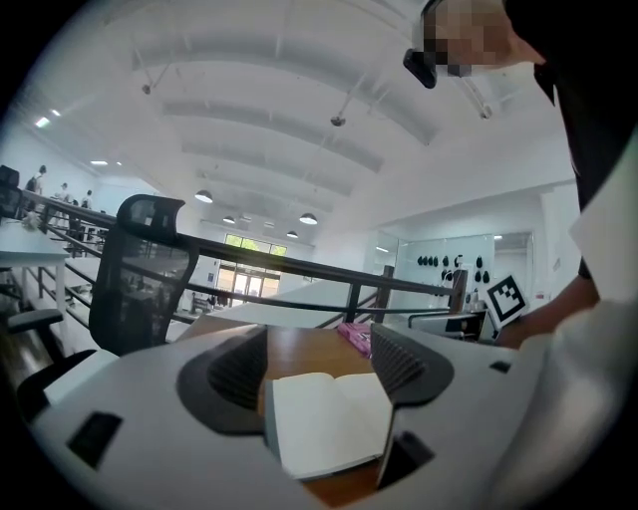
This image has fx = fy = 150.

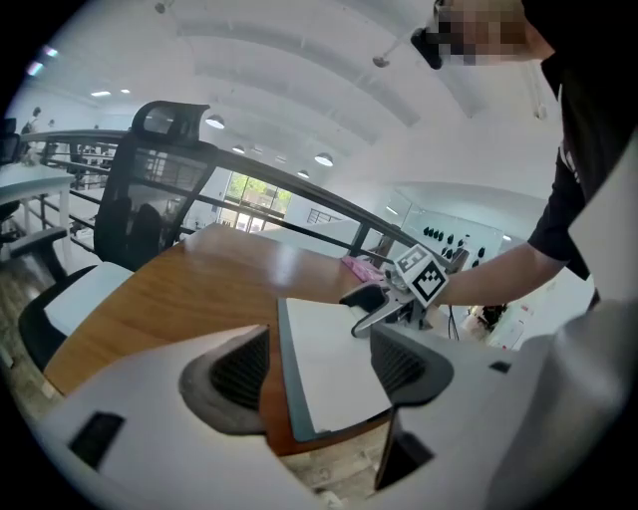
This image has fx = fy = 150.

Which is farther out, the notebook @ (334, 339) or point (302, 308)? Point (302, 308) lies farther out.
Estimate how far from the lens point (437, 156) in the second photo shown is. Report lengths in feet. Point (437, 156) in the second photo shown sits about 6.5 ft away.
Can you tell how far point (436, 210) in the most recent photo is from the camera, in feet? Estimated at 11.8 ft.
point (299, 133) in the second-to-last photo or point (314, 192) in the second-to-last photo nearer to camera Point (299, 133) in the second-to-last photo is nearer.
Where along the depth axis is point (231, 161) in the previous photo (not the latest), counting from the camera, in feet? 12.1 ft from the camera.
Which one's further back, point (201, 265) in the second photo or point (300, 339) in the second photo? Point (201, 265) in the second photo is further.
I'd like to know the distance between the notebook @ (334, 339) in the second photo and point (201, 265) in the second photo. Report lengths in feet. Around 0.9 ft.
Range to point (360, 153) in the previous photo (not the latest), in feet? Approximately 10.2 ft.
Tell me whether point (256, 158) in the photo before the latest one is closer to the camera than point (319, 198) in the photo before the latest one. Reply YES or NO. YES.
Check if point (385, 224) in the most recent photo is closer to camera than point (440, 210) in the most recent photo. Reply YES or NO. YES.
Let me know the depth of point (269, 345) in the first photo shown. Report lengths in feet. It's roughly 1.3 ft from the lens.
